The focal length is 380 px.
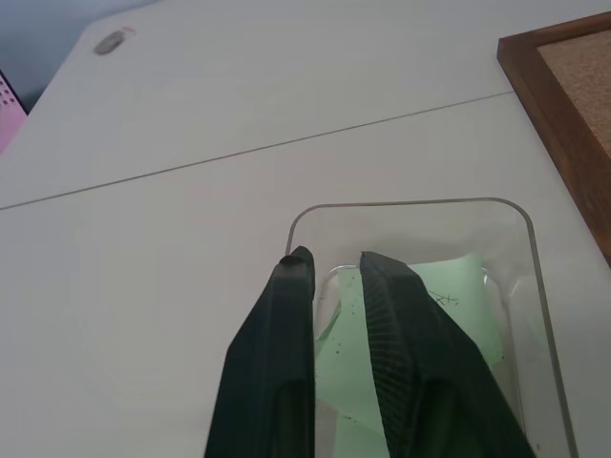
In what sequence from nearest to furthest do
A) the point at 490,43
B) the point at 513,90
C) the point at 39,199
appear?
the point at 513,90
the point at 490,43
the point at 39,199

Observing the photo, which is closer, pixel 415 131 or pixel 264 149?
pixel 415 131

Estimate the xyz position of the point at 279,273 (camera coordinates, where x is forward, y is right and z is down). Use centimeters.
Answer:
(8.2, -0.7, 0.9)

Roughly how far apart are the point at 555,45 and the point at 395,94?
0.116 meters

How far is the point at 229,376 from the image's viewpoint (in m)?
0.064

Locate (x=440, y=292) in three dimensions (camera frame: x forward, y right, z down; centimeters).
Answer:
(16.4, 5.7, 2.5)

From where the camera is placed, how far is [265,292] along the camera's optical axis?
0.077 metres

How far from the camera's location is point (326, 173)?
27.1cm

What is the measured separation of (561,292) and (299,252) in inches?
5.86

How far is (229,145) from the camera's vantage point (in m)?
0.319

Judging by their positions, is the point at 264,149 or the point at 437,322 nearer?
the point at 437,322

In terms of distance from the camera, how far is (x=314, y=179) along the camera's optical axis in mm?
271

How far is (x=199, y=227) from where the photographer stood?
10.68 inches

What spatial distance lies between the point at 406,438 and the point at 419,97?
27.4cm

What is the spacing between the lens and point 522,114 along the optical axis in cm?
24.9

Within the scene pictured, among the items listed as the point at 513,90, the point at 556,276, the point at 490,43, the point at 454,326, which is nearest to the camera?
the point at 454,326

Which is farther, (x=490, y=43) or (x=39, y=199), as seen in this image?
(x=39, y=199)

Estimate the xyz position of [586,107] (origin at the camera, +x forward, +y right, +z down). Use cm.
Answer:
(22.9, 17.0, -7.9)

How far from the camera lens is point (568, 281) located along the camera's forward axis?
180 mm

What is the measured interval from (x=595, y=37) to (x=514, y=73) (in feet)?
0.197

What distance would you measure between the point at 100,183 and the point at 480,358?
1.174 ft

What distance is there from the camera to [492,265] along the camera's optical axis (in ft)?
0.636

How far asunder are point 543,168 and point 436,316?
7.75 inches
